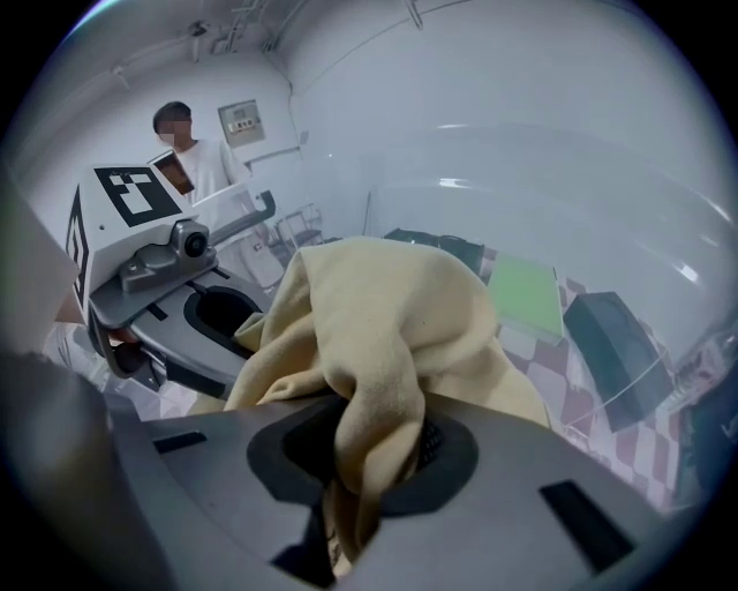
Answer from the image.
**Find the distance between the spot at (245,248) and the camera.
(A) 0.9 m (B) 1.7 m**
A

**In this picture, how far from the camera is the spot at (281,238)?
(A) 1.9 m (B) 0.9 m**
A

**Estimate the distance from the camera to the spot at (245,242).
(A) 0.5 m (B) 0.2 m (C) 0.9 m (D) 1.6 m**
C

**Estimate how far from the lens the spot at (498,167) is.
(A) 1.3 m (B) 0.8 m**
B

